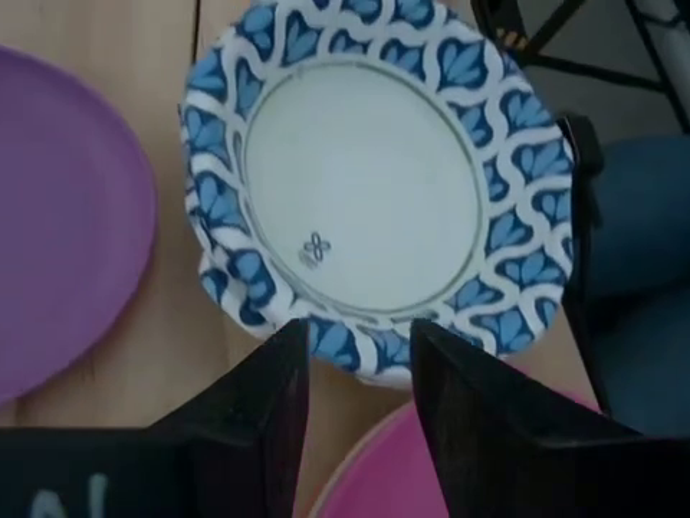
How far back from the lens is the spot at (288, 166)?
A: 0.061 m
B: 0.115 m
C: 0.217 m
C
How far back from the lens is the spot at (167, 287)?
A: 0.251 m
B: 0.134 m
A
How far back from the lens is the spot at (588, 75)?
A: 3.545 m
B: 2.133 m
B
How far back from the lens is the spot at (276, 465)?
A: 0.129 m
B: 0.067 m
B
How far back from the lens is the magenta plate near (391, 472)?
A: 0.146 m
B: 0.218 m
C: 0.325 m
B
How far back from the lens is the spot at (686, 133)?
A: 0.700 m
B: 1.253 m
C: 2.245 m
C
